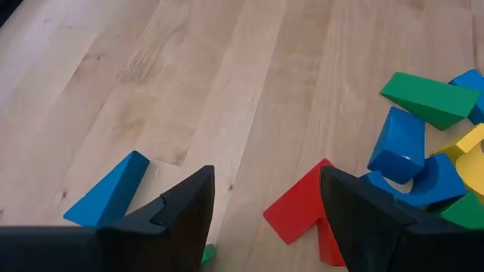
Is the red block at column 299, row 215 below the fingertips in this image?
Yes.
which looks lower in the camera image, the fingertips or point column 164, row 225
Point column 164, row 225 is lower in the camera image.
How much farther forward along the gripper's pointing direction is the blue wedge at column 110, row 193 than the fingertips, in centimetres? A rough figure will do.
Looks like 5 centimetres.
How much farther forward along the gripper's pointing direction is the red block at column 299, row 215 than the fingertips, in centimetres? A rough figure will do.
Looks like 5 centimetres.
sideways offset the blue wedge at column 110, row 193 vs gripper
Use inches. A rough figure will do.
Roughly 4 inches left for the blue wedge at column 110, row 193.
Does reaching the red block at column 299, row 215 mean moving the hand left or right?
The red block at column 299, row 215? right.
